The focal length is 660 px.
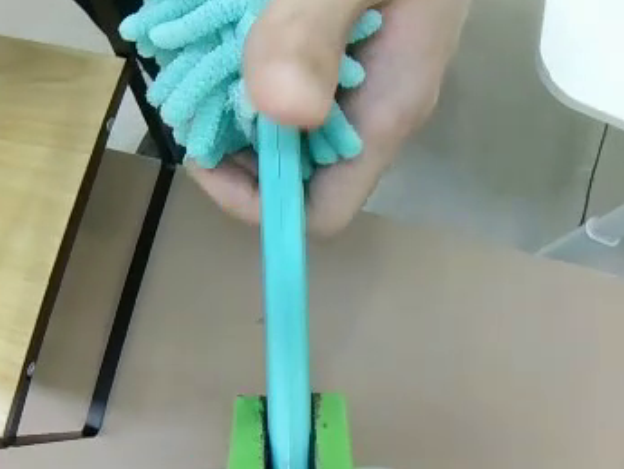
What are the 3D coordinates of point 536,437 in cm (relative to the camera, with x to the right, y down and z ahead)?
(15.4, 13.5, 41.7)

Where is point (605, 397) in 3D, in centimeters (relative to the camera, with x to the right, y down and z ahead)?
(20.7, 11.1, 42.2)

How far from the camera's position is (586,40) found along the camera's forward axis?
0.481 metres

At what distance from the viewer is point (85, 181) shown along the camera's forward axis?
0.305 metres

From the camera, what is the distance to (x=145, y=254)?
462 mm

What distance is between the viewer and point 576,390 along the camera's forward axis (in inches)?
16.70

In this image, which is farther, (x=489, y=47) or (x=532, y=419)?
(x=489, y=47)

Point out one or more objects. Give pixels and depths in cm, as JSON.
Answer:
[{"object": "duster handle", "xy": [286, 263], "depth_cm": 13.4}]

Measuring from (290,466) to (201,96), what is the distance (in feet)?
0.271

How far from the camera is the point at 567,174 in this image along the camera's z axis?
1396mm

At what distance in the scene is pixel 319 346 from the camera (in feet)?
1.441

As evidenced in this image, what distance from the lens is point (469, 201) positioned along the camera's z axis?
139.9cm

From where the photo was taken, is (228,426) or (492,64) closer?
(228,426)

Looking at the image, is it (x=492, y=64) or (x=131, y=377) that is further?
(x=492, y=64)

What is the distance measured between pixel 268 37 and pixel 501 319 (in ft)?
1.152

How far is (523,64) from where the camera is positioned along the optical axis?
57.10 inches

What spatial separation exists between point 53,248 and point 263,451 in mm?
204

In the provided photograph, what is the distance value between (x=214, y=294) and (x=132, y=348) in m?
0.069
